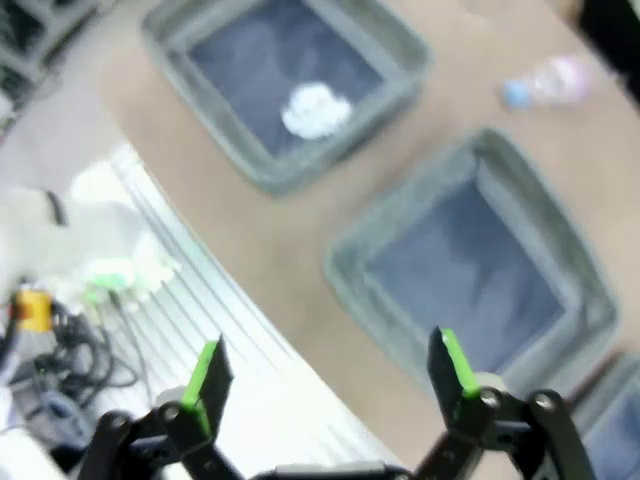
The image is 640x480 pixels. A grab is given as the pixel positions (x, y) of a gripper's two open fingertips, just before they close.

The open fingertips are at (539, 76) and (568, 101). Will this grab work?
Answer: No

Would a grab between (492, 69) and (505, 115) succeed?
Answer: No

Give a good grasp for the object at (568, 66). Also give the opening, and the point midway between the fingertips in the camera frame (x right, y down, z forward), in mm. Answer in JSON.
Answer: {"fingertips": [[536, 63], [558, 109]], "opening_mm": 65, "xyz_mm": [285, -202, 360]}

